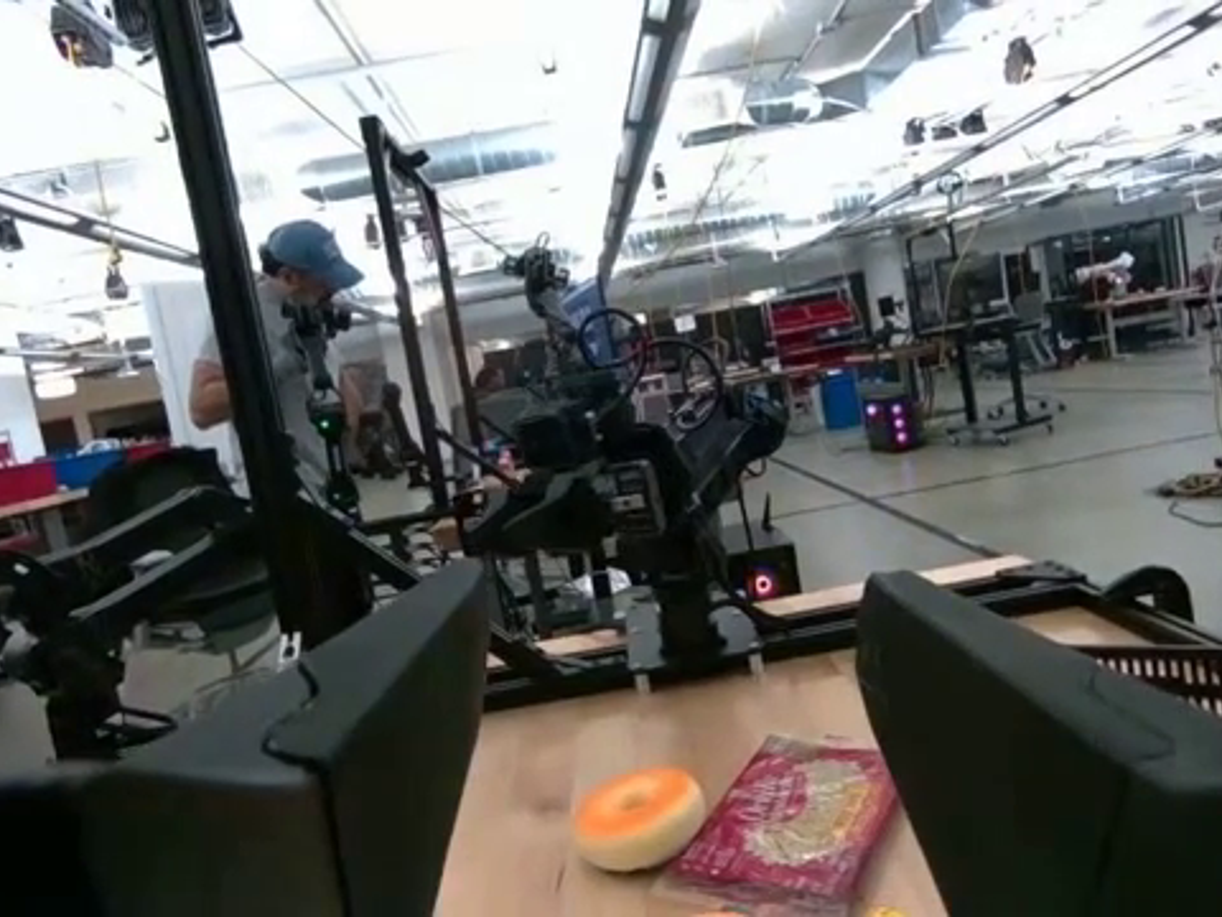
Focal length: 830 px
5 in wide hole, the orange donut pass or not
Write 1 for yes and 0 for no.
1
